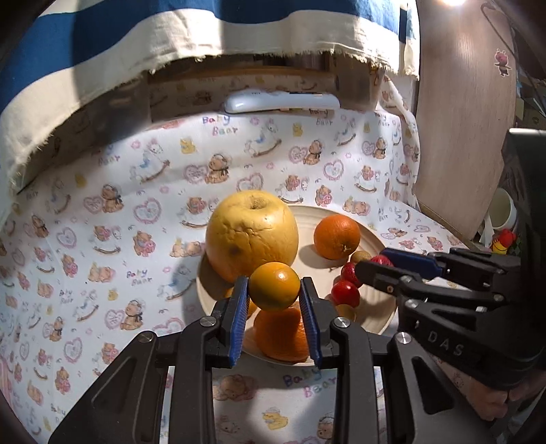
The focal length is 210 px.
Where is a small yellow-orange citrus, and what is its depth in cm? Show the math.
Position in the image: (274, 286)
Endpoints: (248, 286), (300, 286)
Size in the image = 300 - 248 = 52 px
Physical size ~ 2.8 cm
Depth = focal length * physical size / size in the image = 210 * 2.8 / 52 = 11.3 cm
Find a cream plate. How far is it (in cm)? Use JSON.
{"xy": [379, 319], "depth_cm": 15.0}
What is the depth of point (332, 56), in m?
0.249
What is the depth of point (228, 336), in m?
0.071
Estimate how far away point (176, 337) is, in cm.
7.0
